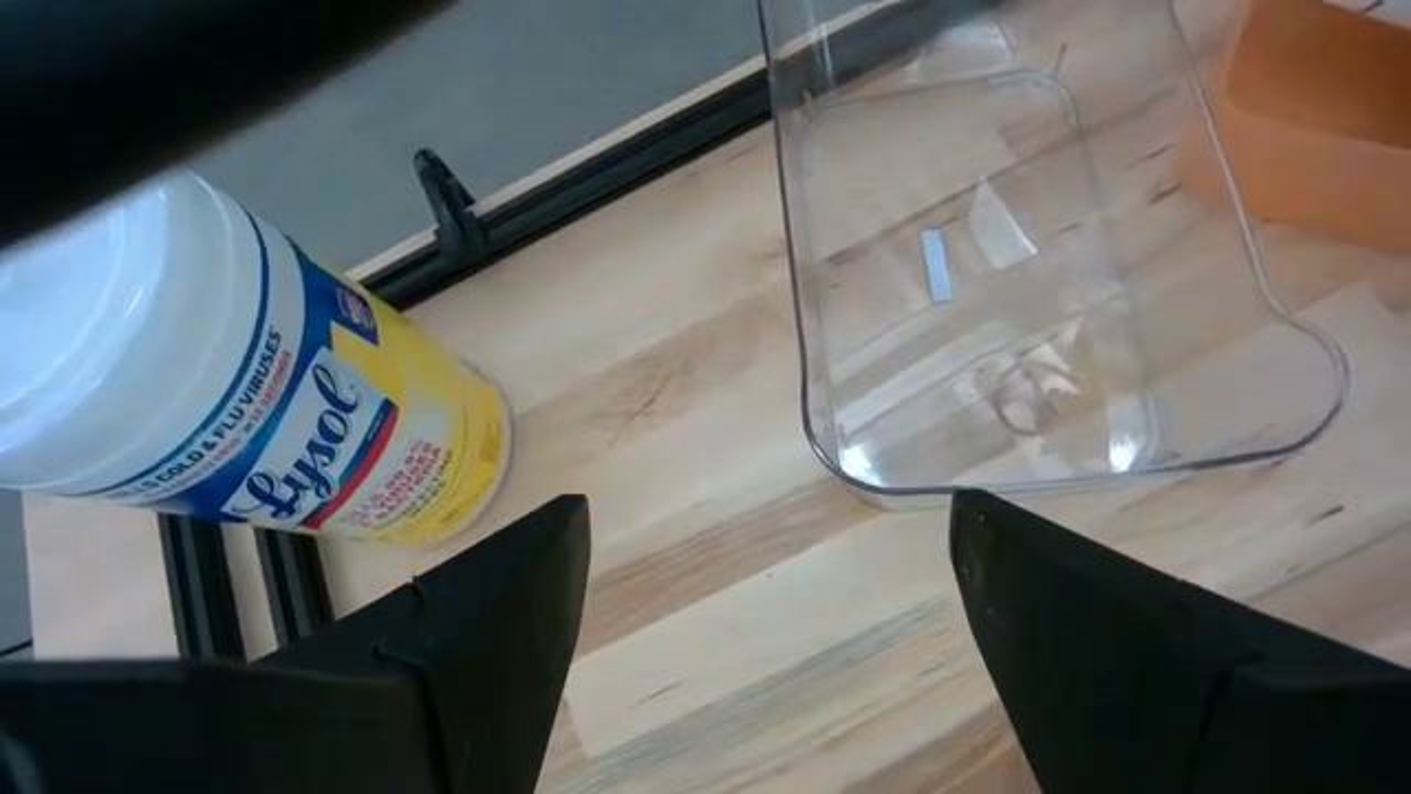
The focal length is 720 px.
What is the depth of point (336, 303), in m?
0.252
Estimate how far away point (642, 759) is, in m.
0.327
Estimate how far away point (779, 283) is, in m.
0.386
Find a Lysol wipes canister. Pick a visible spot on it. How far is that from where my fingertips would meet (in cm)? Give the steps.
Where the fingertips would meet: at (777, 529), depth ≈ 11.0 cm
Lysol wipes canister: at (245, 420), depth ≈ 22.0 cm
Ahead = object depth − fingertip depth = 22.0 − 11.0 = 11.0 cm
Right of the fingertips ≈ -15.5 cm
Down from the fingertips ≈ -1.4 cm
Straight-line distance = √(ahead² + right² + down²) = √(11.0² + (-15.5)² + (-1.4)²) = 19.1 cm
